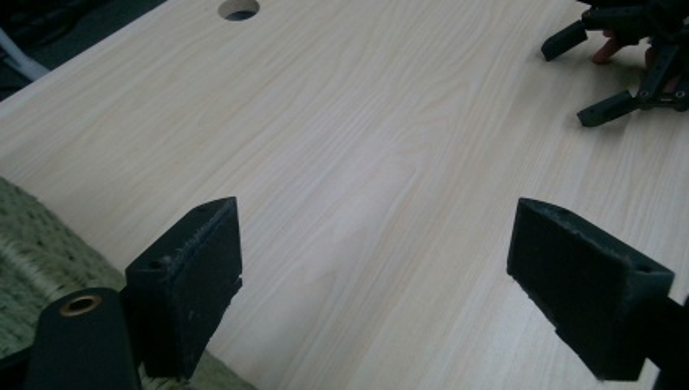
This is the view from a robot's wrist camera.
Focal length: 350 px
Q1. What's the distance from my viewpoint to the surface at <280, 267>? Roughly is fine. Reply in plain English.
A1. The distance from the camera to the surface at <280, 267> is 26 cm.

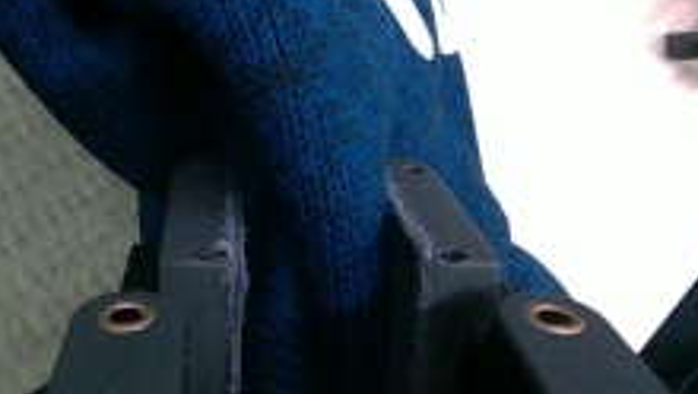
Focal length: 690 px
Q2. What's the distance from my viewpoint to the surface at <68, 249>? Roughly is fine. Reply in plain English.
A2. The distance from the camera to the surface at <68, 249> is 35 cm.

